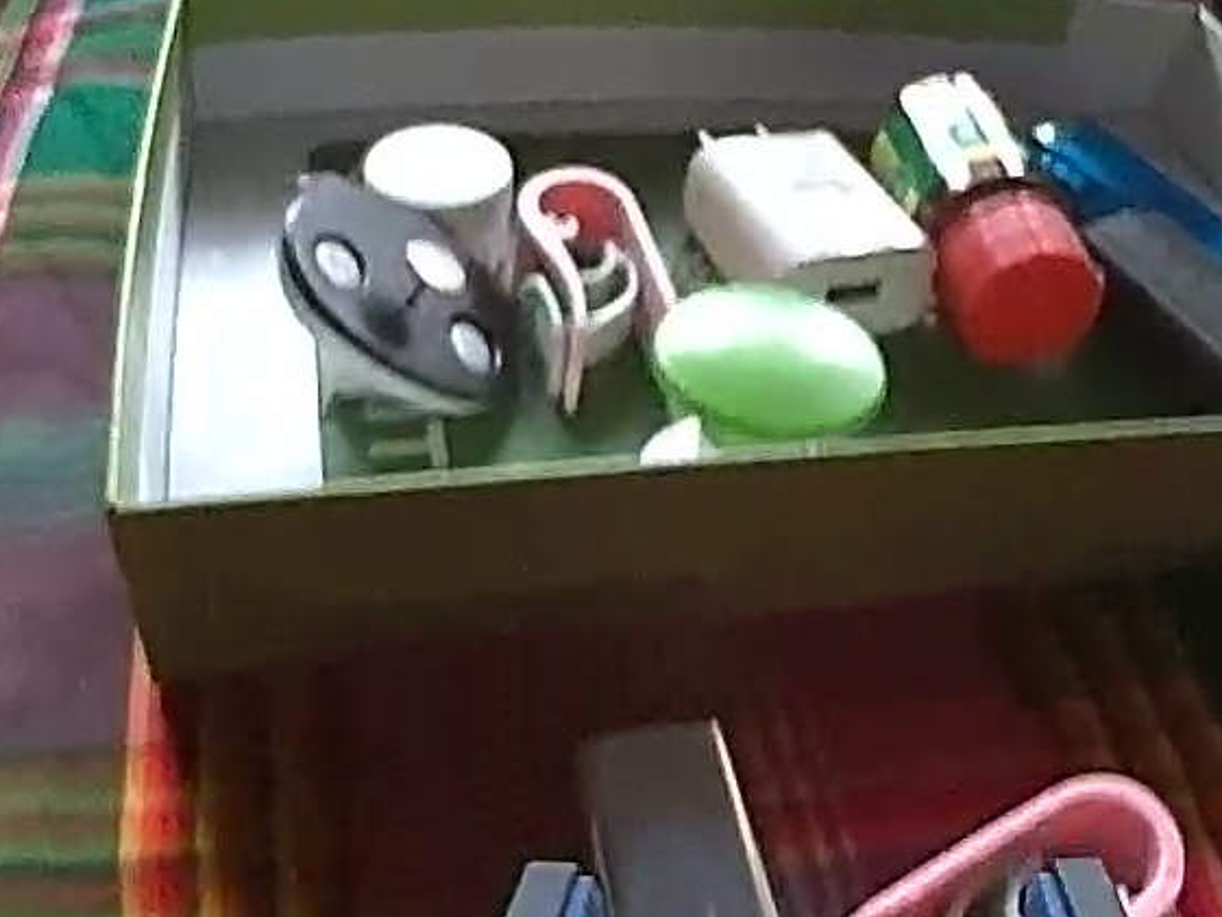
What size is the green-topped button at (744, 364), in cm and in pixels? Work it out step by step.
Actual size ~ 3.3 cm
Opposite edges: (652, 364), (883, 364)
Size in the image = 883 - 652 = 231 px
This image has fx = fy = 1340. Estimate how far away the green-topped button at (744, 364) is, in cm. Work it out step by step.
Distance = focal length * actual size / size in the image = 1340 * 3.3 / 231 = 19.1 cm
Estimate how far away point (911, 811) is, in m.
0.181
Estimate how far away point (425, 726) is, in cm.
17.5
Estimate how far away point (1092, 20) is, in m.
0.301
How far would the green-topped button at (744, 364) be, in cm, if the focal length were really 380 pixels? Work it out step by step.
Distance = focal length * actual size / size in the image = 380 * 3.3 / 231 = 5.4 cm
